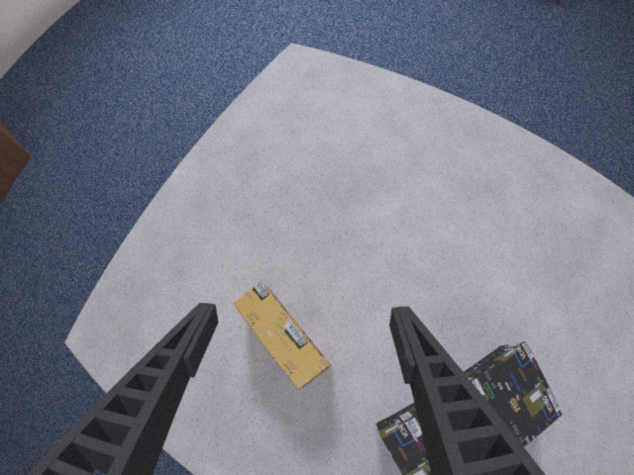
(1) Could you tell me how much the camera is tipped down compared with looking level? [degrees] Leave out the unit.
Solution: 68
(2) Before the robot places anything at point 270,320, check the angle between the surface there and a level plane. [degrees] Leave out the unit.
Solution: 0
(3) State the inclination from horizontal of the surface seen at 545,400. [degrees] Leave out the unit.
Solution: 0
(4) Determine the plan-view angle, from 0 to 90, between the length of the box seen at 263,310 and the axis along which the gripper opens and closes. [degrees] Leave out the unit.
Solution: 50
